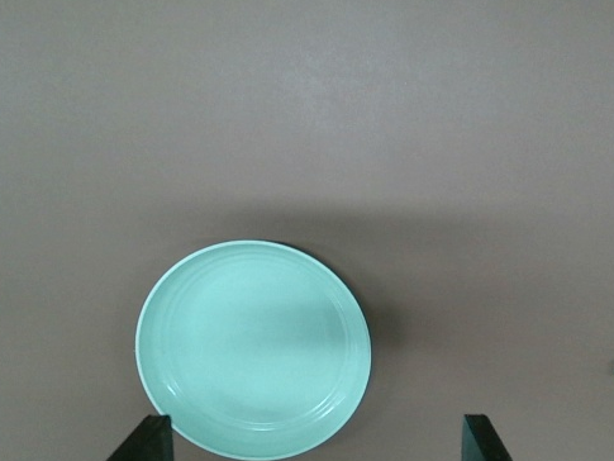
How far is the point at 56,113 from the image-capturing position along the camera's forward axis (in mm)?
420

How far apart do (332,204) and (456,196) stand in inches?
4.09

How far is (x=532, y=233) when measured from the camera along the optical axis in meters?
0.40

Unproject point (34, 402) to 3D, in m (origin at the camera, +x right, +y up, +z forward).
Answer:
(-0.250, -0.159, 0.469)

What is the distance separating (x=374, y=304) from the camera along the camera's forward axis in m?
0.42

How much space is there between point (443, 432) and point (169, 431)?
0.35 metres

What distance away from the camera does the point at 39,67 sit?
0.41m

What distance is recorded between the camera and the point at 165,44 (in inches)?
15.86

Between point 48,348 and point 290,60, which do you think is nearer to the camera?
point 290,60

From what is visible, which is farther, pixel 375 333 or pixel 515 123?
pixel 375 333

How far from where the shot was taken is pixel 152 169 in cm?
42.1

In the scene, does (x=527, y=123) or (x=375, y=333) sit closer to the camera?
(x=527, y=123)

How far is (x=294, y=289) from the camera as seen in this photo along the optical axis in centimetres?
42.2

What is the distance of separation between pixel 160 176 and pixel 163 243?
0.188 ft

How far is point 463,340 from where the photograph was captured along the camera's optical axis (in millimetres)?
422

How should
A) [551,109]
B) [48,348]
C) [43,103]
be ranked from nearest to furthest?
1. [551,109]
2. [43,103]
3. [48,348]

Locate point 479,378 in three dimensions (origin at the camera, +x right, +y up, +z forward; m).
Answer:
(0.155, -0.133, 0.427)

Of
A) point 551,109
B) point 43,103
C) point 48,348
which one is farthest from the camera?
point 48,348

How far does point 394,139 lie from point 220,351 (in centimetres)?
23.7

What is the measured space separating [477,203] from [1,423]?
478mm

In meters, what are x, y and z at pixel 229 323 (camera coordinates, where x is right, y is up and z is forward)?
(-0.067, -0.081, 0.435)

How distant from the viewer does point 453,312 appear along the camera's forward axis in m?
0.42

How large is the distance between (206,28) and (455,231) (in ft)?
0.85
